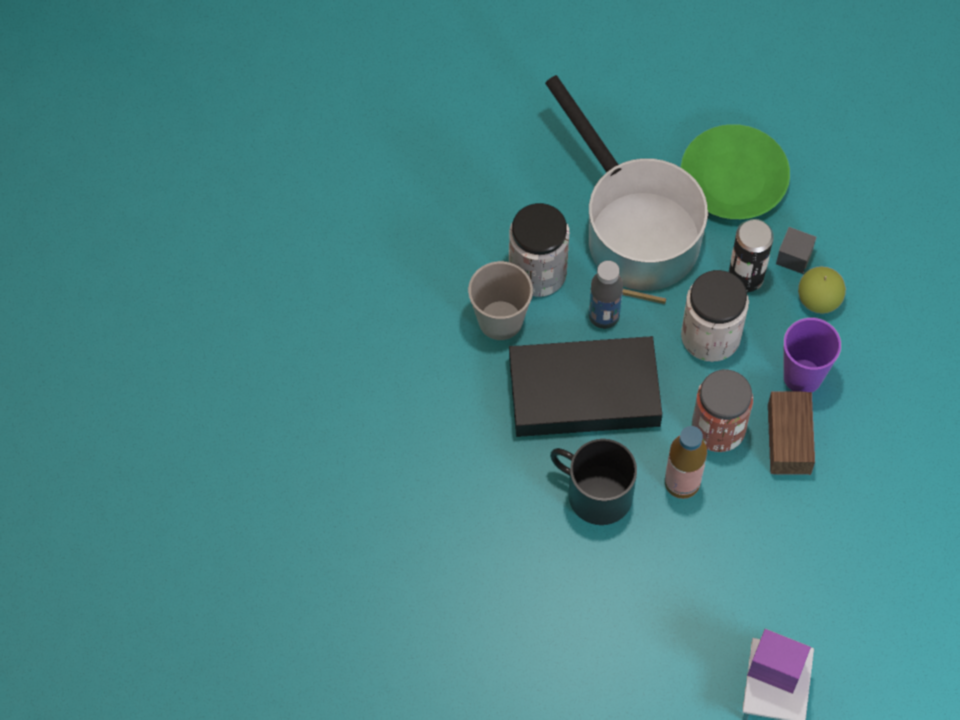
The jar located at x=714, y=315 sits 3.04 m from the camera.
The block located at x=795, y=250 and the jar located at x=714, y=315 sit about 0.22 m from each other.
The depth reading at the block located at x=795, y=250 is 3.19 m.
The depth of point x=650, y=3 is 3.43 m.
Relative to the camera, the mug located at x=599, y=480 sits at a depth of 3.08 m.
